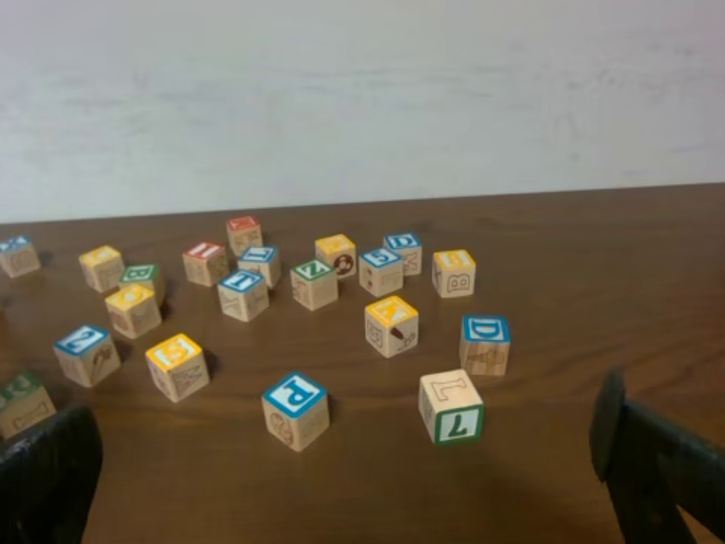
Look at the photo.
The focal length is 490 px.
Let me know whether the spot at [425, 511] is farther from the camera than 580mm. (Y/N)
N.
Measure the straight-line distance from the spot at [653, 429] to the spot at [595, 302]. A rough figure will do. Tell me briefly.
About 379mm, straight-line.
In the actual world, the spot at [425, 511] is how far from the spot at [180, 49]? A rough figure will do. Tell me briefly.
I get 509mm.
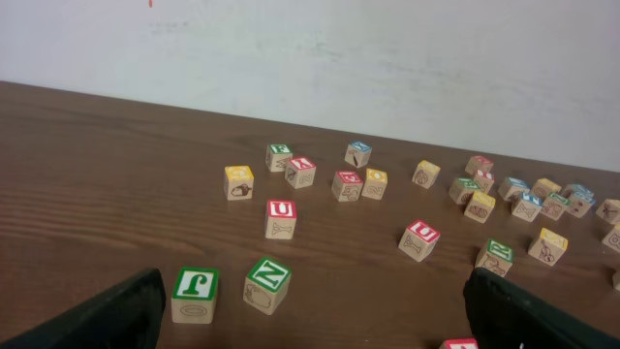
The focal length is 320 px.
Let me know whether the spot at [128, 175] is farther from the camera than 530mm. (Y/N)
N.
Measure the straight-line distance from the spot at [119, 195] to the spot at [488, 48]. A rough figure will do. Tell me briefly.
About 638mm, straight-line.
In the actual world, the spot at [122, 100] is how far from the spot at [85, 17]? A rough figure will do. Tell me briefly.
I get 135mm.
